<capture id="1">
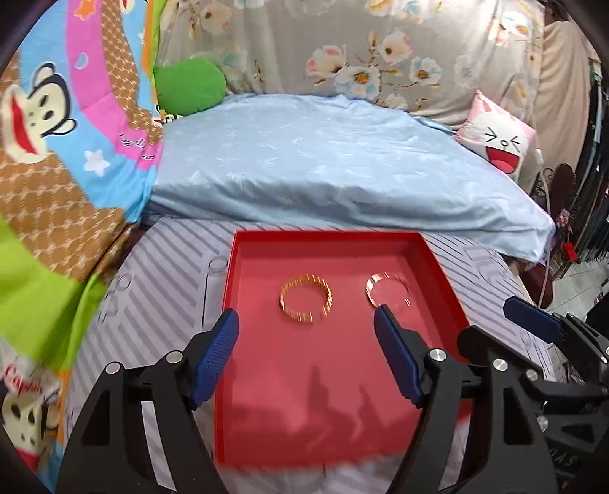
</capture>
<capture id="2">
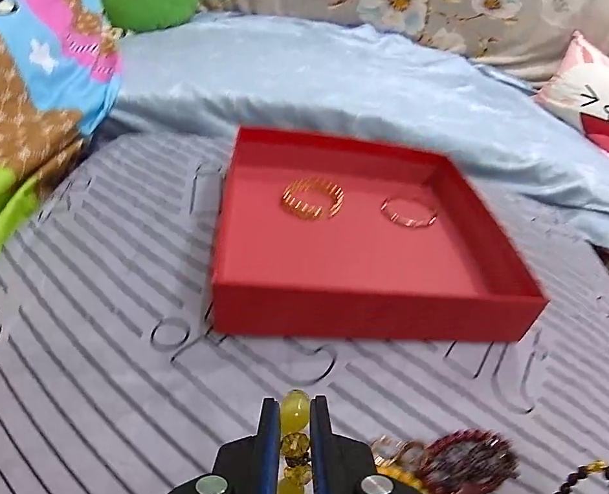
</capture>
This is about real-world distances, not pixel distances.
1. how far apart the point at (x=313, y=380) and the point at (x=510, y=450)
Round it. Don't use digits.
fourteen centimetres
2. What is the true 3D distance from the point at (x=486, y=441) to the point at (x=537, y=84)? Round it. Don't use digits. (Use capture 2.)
one hundred thirty-four centimetres
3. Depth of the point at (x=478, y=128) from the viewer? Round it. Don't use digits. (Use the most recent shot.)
sixty-three centimetres
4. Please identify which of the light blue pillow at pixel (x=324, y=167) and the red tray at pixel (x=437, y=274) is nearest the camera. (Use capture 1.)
the red tray
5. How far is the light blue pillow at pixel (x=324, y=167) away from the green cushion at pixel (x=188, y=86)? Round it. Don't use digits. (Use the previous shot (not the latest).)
seventy-three centimetres
